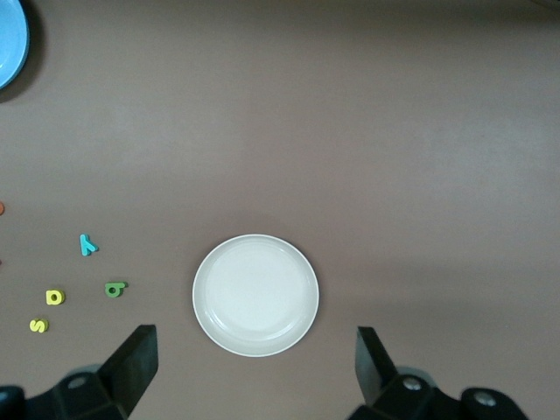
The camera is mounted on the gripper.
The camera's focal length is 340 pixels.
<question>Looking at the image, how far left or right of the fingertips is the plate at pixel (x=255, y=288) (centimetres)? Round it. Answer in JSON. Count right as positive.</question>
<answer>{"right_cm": -3}</answer>
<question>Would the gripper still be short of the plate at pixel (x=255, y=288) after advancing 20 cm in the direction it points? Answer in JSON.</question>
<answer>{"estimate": true}</answer>
